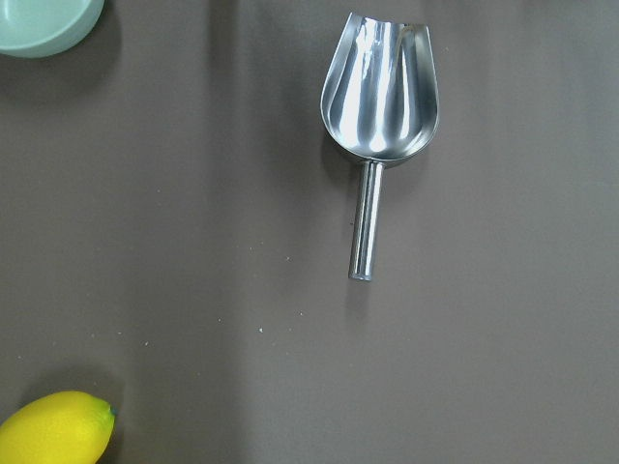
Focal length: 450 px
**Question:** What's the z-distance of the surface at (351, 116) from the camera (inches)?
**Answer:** about 15 inches

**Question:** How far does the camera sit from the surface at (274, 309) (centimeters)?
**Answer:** about 39 centimeters

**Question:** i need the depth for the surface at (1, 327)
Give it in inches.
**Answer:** about 15 inches

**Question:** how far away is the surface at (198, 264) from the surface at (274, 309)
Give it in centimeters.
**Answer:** about 8 centimeters

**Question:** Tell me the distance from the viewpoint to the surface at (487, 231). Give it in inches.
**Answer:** about 16 inches

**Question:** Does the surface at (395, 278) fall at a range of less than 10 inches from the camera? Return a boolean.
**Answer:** false

